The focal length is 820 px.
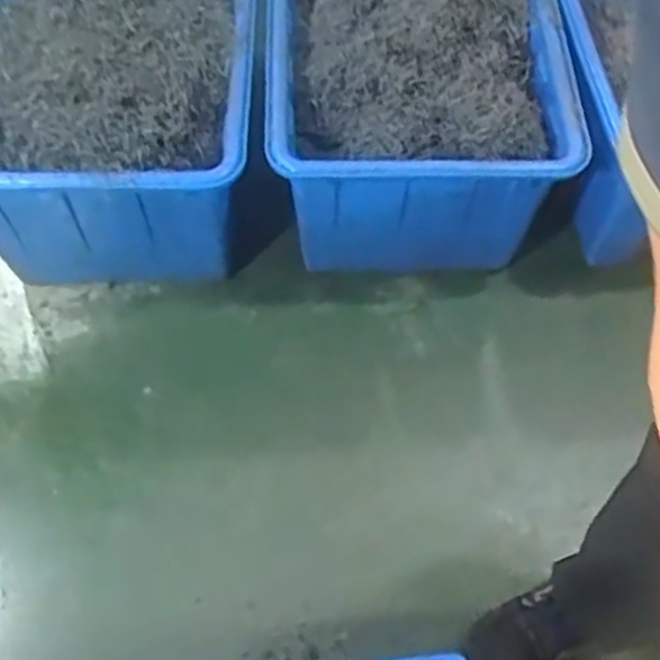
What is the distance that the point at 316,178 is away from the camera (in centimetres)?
113.4

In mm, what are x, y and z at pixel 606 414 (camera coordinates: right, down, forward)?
(439, 133, 1311)

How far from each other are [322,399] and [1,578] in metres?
0.530

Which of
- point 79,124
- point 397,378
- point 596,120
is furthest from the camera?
point 397,378

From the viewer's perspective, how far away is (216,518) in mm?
1246

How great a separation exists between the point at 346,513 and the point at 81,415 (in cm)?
44.1

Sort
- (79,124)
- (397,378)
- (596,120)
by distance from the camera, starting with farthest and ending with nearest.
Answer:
(397,378), (596,120), (79,124)

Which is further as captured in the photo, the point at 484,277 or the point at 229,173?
the point at 484,277

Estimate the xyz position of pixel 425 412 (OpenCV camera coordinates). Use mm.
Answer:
(155, 132, 1345)

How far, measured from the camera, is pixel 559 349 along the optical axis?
1.381 meters

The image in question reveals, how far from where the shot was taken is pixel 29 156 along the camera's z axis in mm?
1136

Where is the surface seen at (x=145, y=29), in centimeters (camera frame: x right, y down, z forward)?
(-26.9, -43.7, 118.0)

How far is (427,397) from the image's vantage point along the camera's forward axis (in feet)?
4.450

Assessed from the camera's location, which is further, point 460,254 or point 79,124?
point 460,254

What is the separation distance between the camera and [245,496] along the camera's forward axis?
126.5 cm

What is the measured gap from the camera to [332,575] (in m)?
1.219

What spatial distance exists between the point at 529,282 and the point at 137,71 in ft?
2.444

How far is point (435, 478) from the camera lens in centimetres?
129.1

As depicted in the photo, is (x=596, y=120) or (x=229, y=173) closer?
(x=229, y=173)

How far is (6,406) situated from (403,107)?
76.5 cm

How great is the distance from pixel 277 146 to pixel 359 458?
49.7 centimetres

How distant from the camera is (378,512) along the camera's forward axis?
4.146 ft

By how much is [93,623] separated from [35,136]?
673 millimetres
